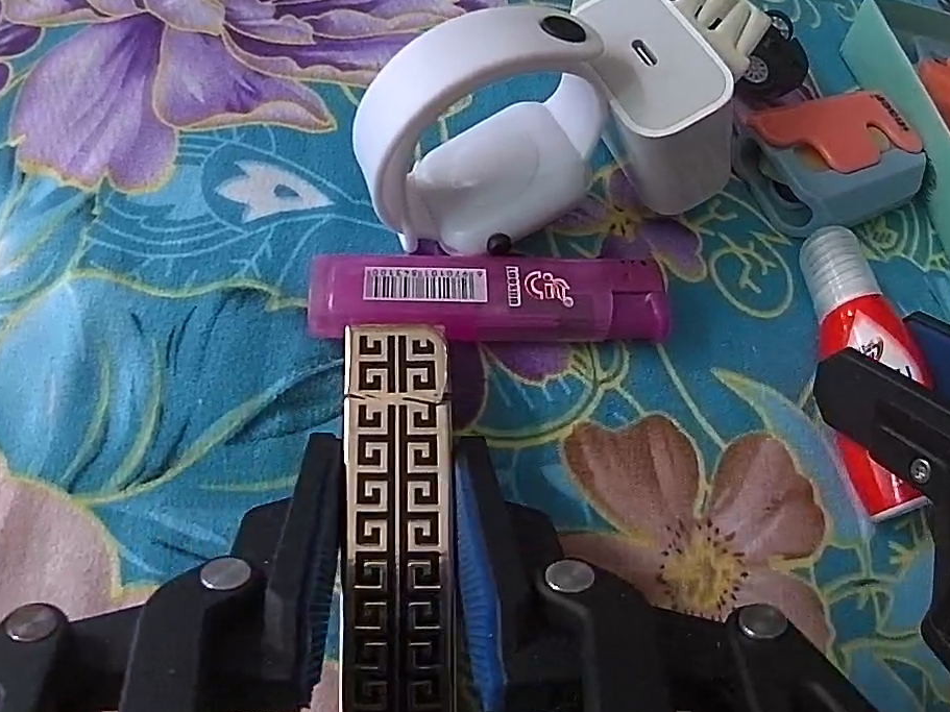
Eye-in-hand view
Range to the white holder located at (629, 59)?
12.8 cm
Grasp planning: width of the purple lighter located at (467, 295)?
1.8 cm
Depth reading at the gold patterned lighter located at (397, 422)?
11.7 cm
